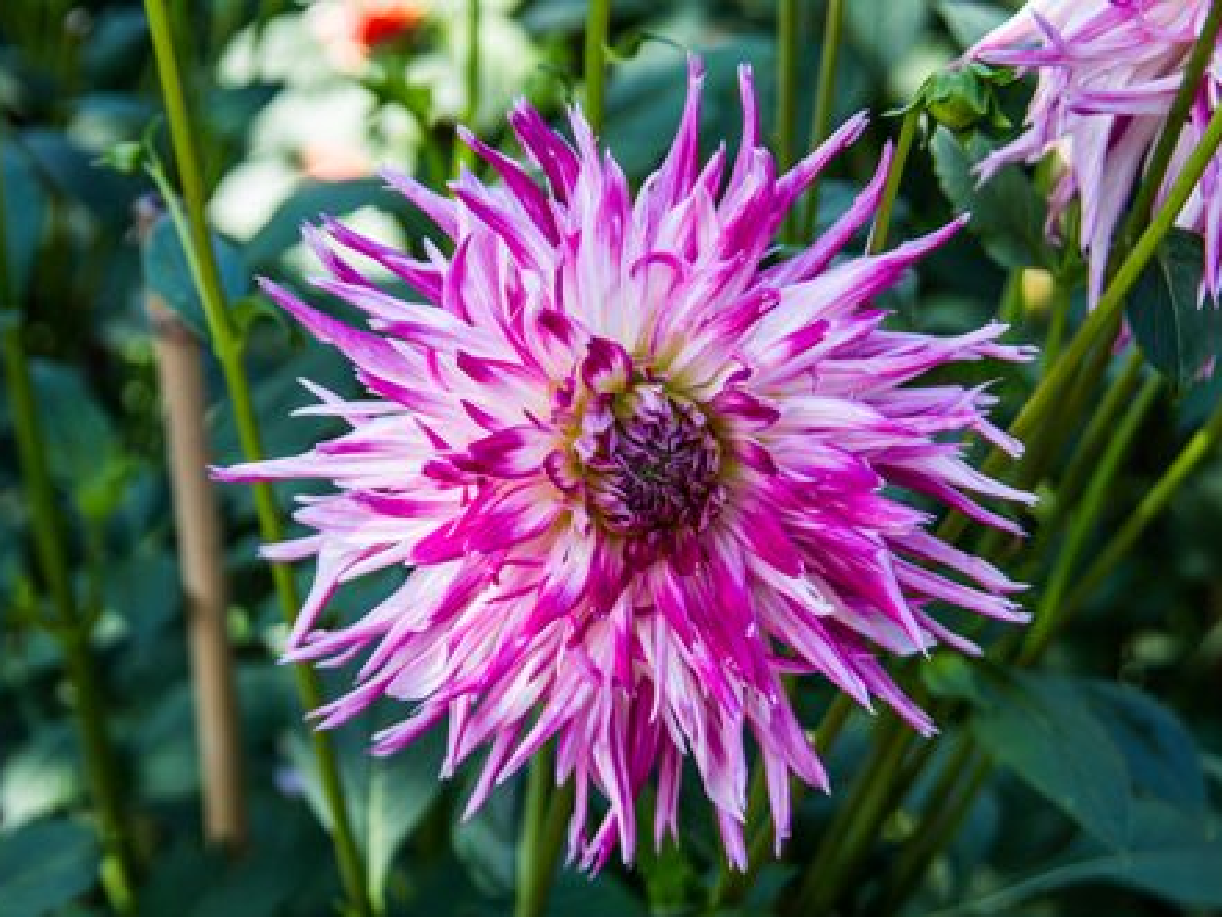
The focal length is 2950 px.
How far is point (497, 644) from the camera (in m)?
0.580
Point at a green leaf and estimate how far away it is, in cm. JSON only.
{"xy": [1137, 865], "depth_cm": 78.5}
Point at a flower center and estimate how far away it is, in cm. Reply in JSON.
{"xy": [649, 464], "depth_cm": 57.9}
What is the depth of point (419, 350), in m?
0.576
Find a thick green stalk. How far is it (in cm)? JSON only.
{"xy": [1162, 491], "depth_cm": 69.6}
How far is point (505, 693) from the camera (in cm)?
58.8
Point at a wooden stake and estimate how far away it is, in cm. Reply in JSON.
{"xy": [200, 577], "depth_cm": 80.6}
